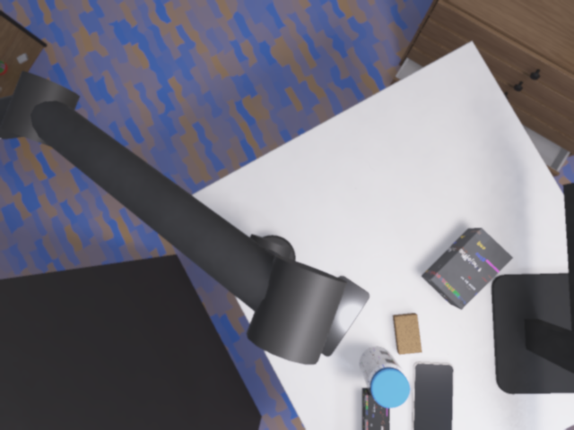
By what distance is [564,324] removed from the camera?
0.80 m

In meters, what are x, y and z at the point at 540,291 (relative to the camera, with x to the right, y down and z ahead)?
(0.470, 0.142, 0.801)

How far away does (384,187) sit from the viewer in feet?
2.73

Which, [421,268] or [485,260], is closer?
[485,260]

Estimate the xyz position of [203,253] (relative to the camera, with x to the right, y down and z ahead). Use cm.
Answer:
(-7.6, 3.5, 39.1)

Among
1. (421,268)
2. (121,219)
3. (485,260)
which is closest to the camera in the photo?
(485,260)

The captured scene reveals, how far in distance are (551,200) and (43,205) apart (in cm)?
182.2

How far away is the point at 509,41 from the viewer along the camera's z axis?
125.6 cm

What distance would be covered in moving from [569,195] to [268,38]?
142.3cm

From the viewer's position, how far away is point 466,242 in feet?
2.49

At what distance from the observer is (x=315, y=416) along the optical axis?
0.82 metres

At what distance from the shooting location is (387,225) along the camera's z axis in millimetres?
829

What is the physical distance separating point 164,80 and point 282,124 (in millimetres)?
537

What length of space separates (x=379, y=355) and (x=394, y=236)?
22.2 cm

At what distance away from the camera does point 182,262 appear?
178.1cm

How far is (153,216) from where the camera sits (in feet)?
1.37

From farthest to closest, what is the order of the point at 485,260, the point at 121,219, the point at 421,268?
the point at 121,219
the point at 421,268
the point at 485,260

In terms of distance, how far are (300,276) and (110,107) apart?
1.74 meters

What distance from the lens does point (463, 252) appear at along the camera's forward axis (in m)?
0.76

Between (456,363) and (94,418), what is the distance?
681 millimetres

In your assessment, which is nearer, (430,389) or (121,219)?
(430,389)

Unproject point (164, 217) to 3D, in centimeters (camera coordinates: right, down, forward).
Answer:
(-11.6, 0.2, 41.1)
